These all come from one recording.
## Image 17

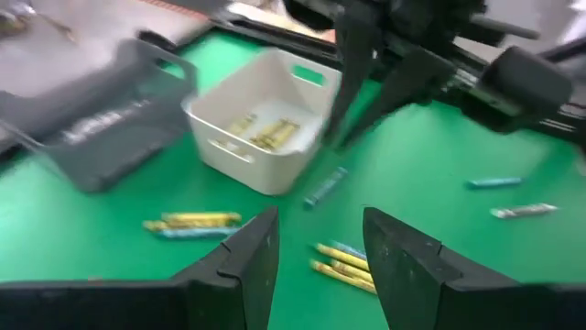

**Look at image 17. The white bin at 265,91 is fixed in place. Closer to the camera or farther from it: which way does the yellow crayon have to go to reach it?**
farther

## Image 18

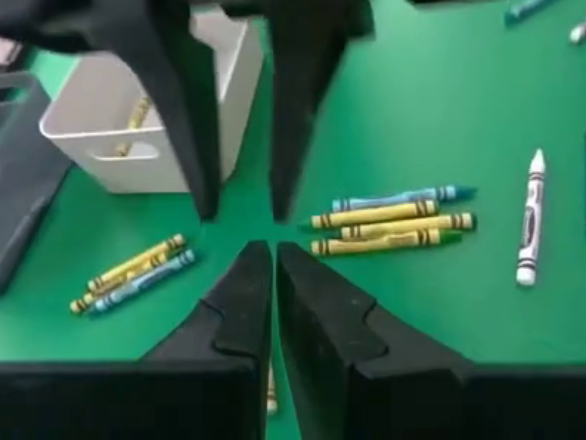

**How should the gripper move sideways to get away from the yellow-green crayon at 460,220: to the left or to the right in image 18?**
left

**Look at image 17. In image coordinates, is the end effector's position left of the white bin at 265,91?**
no

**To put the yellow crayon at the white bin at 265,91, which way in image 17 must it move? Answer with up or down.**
up

